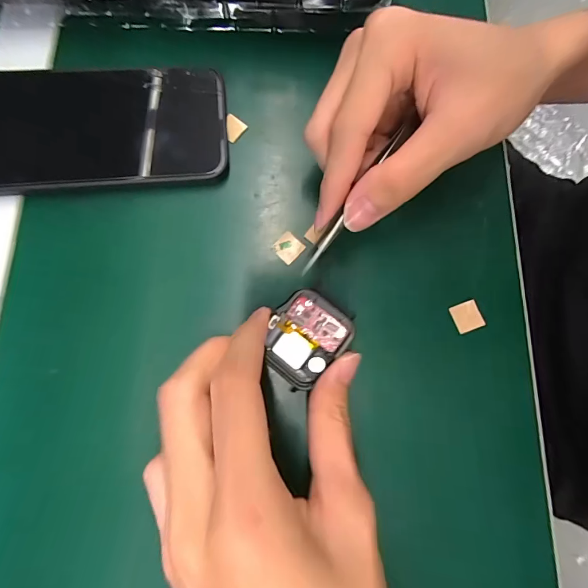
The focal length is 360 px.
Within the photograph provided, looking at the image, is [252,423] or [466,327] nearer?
[252,423]

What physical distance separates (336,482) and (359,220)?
0.369 ft

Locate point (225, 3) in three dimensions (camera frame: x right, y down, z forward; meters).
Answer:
(-0.041, -0.177, 0.197)

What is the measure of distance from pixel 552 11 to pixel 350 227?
1.517 metres

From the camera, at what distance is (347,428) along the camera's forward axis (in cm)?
16.9

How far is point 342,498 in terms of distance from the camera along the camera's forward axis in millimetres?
156

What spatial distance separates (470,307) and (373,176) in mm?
103

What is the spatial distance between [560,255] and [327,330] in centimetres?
32.0

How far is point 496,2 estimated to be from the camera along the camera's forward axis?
1059mm

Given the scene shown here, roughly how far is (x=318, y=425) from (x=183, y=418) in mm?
59

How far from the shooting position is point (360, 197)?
0.165 meters

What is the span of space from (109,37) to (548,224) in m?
0.447

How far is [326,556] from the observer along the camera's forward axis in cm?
14.0

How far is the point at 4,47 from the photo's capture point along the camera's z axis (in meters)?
0.227

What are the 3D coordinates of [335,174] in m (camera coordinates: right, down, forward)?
(0.020, -0.058, 0.168)

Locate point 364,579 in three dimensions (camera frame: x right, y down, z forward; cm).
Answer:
(2.5, 10.0, 14.4)

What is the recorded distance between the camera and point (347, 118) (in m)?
0.155

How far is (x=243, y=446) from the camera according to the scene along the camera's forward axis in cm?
13.6

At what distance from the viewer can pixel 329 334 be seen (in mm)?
185
